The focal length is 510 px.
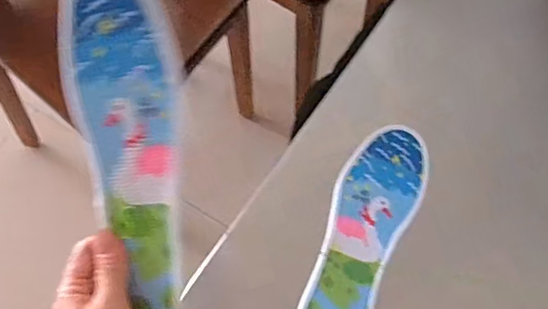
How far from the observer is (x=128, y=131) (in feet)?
1.058

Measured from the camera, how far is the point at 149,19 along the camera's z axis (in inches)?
11.99

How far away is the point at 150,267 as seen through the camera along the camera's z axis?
325mm

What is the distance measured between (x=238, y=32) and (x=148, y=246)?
79.6 centimetres

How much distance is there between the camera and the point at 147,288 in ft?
1.064

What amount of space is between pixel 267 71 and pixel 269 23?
0.130 metres

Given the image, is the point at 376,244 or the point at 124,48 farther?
the point at 376,244

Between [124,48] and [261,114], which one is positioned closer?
[124,48]

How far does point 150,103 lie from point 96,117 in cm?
4.0

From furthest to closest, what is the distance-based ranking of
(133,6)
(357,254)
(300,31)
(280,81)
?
1. (280,81)
2. (300,31)
3. (357,254)
4. (133,6)

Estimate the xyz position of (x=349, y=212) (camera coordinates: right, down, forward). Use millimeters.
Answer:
(73, 56, 492)

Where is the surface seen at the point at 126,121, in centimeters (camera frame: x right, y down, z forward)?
(-9.4, -2.1, 32.2)

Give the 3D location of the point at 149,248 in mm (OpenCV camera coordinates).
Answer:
(-81, 60, 326)

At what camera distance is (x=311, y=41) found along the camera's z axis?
1063 millimetres

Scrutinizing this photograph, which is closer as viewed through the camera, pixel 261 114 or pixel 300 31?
pixel 300 31

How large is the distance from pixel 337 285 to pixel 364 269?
0.030 metres

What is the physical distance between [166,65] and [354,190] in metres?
0.261

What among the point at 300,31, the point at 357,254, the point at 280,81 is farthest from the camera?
the point at 280,81

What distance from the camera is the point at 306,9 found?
3.299 ft

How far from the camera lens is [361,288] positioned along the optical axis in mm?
455

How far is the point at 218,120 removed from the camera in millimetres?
1215

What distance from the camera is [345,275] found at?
46.1cm

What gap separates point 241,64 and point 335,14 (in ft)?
1.188
